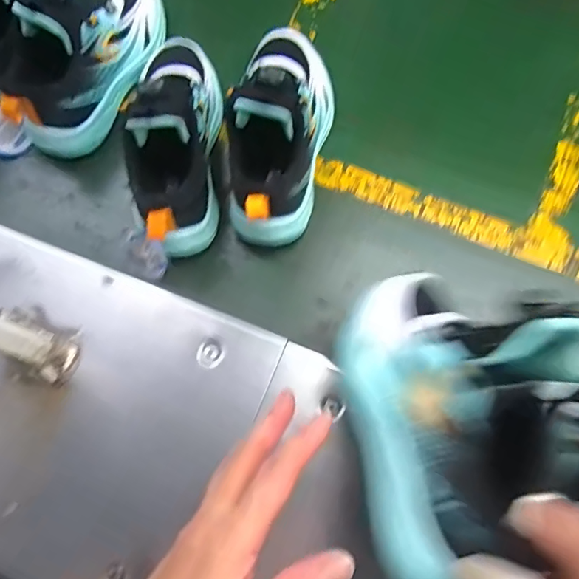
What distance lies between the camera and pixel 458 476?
268mm

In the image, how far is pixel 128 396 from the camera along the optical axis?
16.00 inches

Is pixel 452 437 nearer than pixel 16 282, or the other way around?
pixel 452 437

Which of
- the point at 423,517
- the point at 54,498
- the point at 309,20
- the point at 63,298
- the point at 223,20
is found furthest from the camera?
the point at 223,20

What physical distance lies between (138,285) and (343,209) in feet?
0.658

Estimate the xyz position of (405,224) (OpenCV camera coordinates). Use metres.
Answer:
(0.109, -0.060, 0.471)

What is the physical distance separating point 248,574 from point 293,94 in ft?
1.116

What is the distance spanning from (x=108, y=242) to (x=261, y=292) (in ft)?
0.484

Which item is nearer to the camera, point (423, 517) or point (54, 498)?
point (423, 517)

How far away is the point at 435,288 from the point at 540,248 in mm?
152

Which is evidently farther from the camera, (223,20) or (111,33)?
(223,20)

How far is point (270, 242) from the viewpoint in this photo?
44.2cm

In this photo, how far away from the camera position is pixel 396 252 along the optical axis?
0.473 m

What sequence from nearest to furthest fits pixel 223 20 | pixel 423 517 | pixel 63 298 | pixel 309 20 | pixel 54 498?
1. pixel 423 517
2. pixel 54 498
3. pixel 63 298
4. pixel 309 20
5. pixel 223 20

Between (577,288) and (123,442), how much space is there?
411mm

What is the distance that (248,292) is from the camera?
0.479 m

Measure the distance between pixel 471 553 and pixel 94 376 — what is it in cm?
30.1

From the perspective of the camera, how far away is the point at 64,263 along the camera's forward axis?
43.2 cm

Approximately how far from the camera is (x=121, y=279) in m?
0.431

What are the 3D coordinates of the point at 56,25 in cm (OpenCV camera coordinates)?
(-19.2, -21.7, 41.4)

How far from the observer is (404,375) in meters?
0.312

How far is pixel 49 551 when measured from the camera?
1.249 feet

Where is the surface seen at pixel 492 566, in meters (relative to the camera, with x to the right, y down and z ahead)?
(0.097, 0.133, 0.241)
